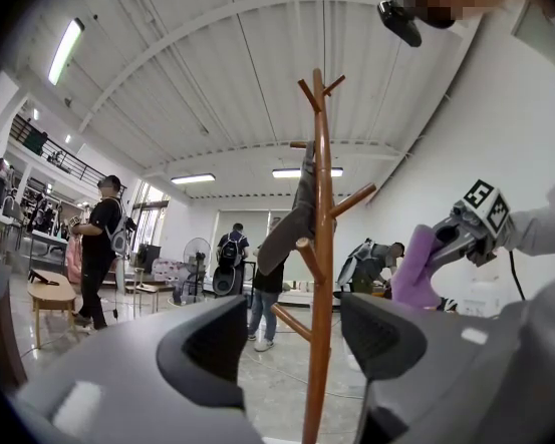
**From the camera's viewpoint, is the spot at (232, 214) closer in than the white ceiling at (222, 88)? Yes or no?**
no

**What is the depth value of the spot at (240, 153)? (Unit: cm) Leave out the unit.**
245.4

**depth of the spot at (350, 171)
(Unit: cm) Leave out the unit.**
273.8

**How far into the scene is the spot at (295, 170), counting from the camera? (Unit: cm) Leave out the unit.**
233.9

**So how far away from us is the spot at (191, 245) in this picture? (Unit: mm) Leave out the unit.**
3164

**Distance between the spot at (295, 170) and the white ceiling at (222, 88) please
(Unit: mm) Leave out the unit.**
1530

